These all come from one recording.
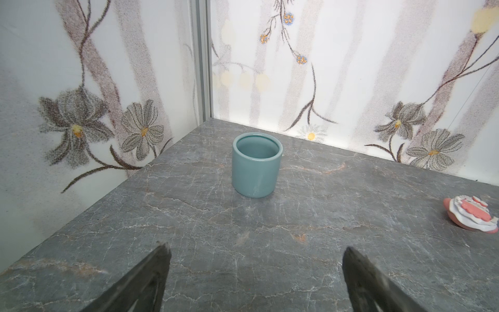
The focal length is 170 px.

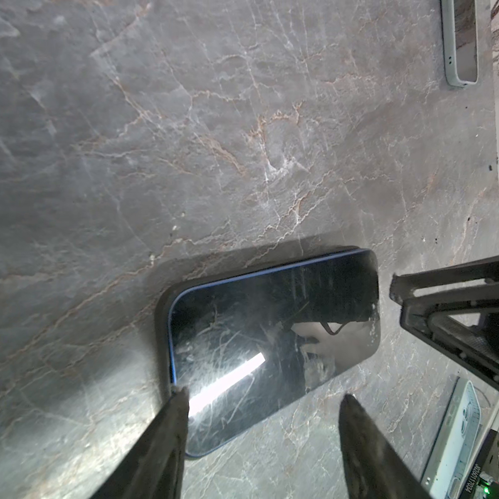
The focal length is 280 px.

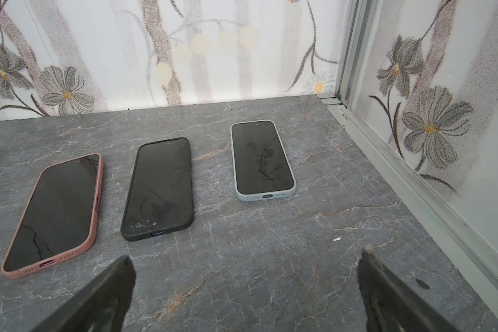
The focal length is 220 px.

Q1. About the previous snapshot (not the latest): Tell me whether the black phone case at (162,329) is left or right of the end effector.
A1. left

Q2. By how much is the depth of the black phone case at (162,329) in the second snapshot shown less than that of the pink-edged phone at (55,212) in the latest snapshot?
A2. 0.14 m

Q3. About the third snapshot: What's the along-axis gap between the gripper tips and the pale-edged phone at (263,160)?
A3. 0.20 m

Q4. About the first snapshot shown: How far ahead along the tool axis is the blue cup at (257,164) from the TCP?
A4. 0.14 m

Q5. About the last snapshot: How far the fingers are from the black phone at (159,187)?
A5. 0.21 m

